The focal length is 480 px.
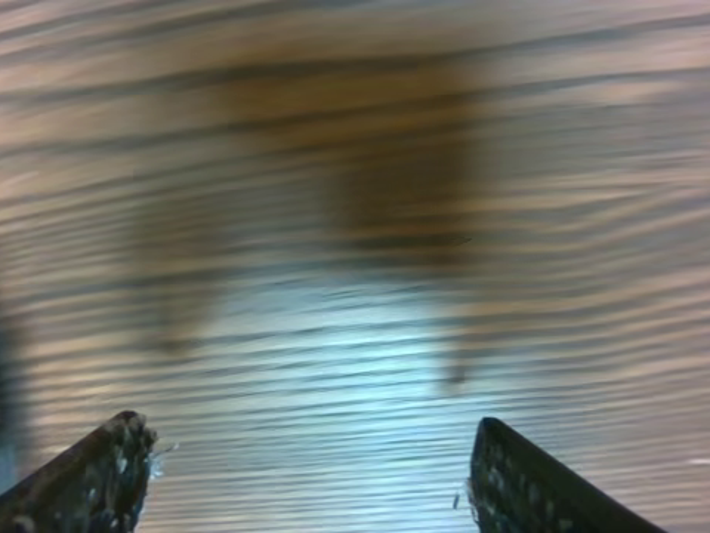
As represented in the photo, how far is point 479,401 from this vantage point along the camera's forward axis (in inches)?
4.45

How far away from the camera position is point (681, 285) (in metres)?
0.101

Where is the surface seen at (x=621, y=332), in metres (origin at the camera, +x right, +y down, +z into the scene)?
(0.056, 0.014, 0.105)

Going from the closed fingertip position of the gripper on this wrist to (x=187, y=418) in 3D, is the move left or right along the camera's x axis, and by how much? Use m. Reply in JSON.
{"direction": "left", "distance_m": 0.034}

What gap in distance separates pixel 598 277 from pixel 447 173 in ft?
0.125

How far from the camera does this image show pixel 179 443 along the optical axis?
0.391 ft

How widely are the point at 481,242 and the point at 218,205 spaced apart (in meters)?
0.053

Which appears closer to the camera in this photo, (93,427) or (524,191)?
(524,191)

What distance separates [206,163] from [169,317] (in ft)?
0.120

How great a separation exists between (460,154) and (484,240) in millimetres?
18

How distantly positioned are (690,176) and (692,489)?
0.080 metres

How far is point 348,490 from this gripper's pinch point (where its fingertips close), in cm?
3.9

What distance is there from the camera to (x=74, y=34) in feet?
0.266

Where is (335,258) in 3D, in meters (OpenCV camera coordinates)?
(-0.004, -0.002, 0.099)

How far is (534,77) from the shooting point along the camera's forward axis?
0.085 m

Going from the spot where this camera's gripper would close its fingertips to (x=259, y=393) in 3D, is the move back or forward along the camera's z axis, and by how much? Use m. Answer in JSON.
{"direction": "forward", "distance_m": 0.018}

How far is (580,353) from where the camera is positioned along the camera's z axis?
0.353 feet

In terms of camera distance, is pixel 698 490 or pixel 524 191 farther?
pixel 698 490

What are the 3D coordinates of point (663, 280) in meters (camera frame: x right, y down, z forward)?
(0.062, 0.003, 0.101)

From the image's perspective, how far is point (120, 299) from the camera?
0.102m

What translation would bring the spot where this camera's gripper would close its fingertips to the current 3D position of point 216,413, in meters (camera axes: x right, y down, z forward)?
(-0.026, 0.002, 0.021)

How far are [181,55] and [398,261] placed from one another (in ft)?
0.184

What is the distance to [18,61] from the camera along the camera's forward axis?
82 millimetres

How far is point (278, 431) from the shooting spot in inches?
4.62
